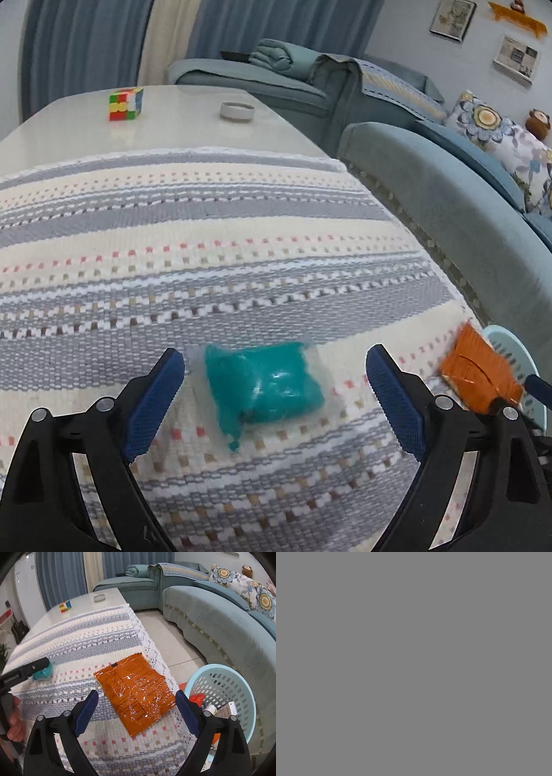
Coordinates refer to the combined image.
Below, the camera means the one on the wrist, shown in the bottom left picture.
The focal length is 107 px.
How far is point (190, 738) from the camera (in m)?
0.097
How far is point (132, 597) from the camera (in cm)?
102.4
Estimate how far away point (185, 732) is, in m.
0.104
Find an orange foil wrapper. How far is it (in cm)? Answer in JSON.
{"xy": [136, 697], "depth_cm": 12.8}
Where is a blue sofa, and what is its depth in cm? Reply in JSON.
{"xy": [224, 621], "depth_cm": 39.9}
